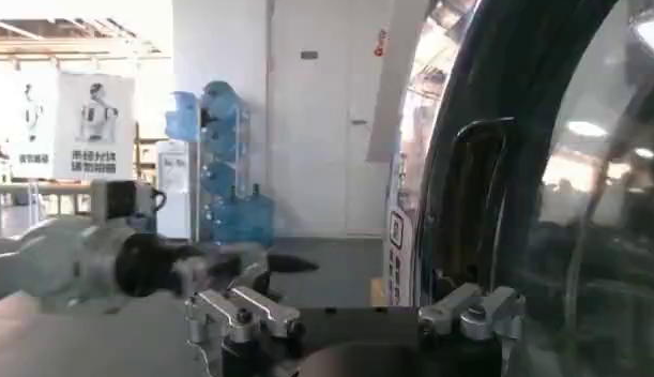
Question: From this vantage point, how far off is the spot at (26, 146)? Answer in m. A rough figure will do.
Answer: 1.86m

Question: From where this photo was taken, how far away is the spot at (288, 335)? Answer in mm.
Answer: 128mm

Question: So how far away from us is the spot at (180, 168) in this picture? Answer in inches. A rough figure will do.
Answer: 82in

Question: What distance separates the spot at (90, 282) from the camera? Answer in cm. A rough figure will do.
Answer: 35cm

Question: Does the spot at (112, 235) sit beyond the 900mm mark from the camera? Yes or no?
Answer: no

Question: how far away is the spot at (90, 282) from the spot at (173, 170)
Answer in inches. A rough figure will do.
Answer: 74in

